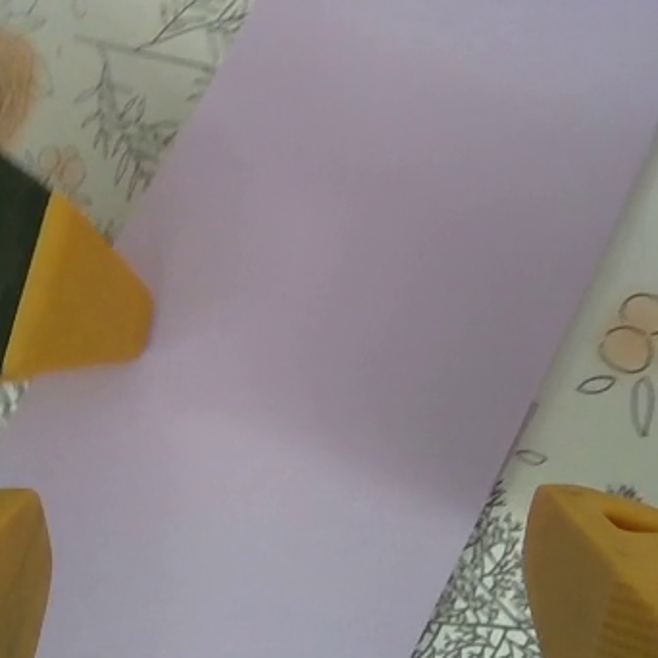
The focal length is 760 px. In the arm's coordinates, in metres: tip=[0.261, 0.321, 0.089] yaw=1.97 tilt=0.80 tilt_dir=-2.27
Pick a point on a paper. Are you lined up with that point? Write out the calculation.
Paper: pixel (437, 99)
Spot straight below the gripper: (438, 488)
Gap right in the image ≈ 0.005 m
Gap up in the image ≈ 0.087 m
Image right, in the arm's axes = (cos(yaw), sin(yaw)) = (cos(1.97), sin(1.97)) = (-0.389, 0.921)
Image up, in the arm's axes = (-sin(yaw), cos(yaw)) = (-0.921, -0.389)
Move = gap right × image right + gap up × image up = 0.005 × (-0.389, 0.921) + 0.087 × (-0.921, -0.389) = (-0.082, -0.029) m
Goal = tip + move = (0.261, 0.321) + (-0.082, -0.029) = (0.179, 0.292) m
Distance to move = √((-0.082)² + (-0.029)²) = 0.087 m
Lined up (within 0.02 m)? 0.087 ≥ 0.02, so no
